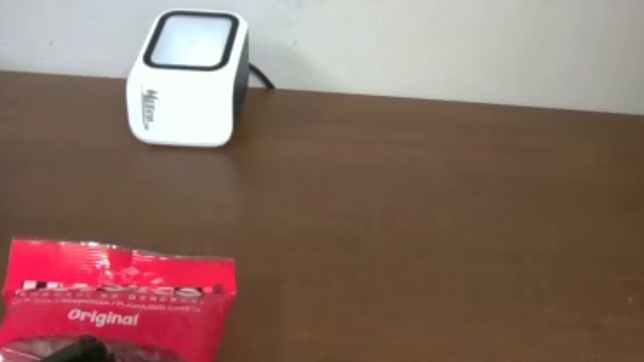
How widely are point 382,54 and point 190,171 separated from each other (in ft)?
0.816

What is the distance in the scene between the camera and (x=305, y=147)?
0.518 meters

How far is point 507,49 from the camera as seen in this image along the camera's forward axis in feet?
1.914

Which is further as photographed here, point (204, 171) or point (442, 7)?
point (442, 7)

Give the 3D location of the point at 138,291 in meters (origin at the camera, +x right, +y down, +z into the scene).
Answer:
(-0.090, 0.055, 0.294)

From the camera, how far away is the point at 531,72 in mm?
593

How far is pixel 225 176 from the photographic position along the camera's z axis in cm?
47.0

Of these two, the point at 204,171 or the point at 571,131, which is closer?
the point at 204,171

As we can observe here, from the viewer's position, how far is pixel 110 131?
0.533m

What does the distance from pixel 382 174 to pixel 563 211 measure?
0.494 feet

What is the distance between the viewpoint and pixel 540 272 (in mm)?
370

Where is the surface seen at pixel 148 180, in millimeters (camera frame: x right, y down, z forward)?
(-135, -1, 463)

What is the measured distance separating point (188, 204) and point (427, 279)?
0.187m

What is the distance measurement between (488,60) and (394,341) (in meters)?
0.377

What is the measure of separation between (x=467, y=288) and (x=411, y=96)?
31.1 cm

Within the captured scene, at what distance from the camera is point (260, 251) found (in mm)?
389

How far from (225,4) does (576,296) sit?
17.35 inches

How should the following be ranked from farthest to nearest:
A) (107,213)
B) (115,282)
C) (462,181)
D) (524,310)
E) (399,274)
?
1. (462,181)
2. (107,213)
3. (399,274)
4. (524,310)
5. (115,282)

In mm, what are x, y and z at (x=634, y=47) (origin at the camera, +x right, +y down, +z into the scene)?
(335, -142, 566)

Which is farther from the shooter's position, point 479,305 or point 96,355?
point 479,305

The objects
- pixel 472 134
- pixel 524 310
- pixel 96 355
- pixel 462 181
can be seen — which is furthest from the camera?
pixel 472 134

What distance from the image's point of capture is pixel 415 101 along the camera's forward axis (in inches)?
24.12

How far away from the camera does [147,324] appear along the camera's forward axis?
0.901ft
